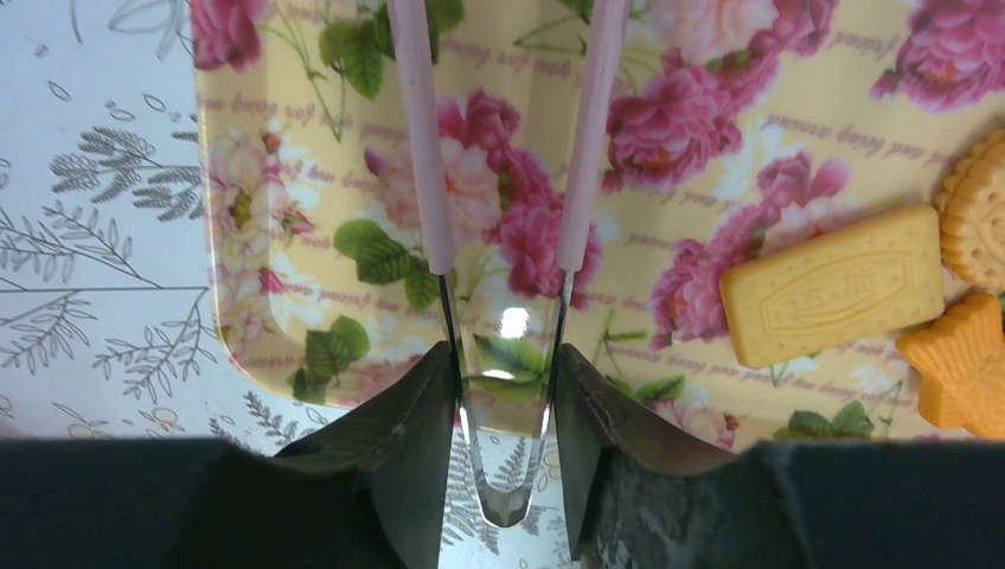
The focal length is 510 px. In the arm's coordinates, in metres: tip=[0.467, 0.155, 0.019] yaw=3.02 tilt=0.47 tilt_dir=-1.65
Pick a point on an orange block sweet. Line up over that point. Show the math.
Orange block sweet: pixel (954, 352)
Where the gripper would land: (505, 336)
Offset right in the picture ≈ 0.129 m
Offset up in the picture ≈ 0.000 m
Picture right, in the arm's axes = (cos(yaw), sin(yaw)) = (cos(3.02), sin(3.02)) = (-0.993, 0.121)
Picture up, in the arm's axes = (-sin(yaw), cos(yaw)) = (-0.121, -0.993)
Move = offset right * picture right + offset up * picture up = 0.129 * (-0.993, 0.121) + 0.000 * (-0.121, -0.993) = (-0.128, 0.016) m
Target = tip + move = (0.467, 0.155) + (-0.128, 0.016) = (0.339, 0.171) m
Distance to move = sqrt((-0.128)^2 + 0.016^2) = 0.129 m
Already lined up (within 0.02 m)? 0.129 >= 0.02, so no
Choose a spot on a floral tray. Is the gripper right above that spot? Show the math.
Floral tray: pixel (797, 117)
Where the gripper would land: (505, 336)
Offset right in the picture ≈ 0.075 m
Offset up in the picture ≈ 0.064 m
Picture right, in the arm's axes = (cos(yaw), sin(yaw)) = (cos(3.02), sin(3.02)) = (-0.993, 0.121)
Picture up, in the arm's axes = (-sin(yaw), cos(yaw)) = (-0.121, -0.993)
Move = offset right * picture right + offset up * picture up = 0.075 * (-0.993, 0.121) + 0.064 * (-0.121, -0.993) = (-0.082, -0.054) m
Target = tip + move = (0.467, 0.155) + (-0.082, -0.054) = (0.385, 0.101) m
Distance to move = sqrt((-0.082)^2 + (-0.054)^2) = 0.098 m
Lined up (within 0.02 m)? 0.098 >= 0.02, so no
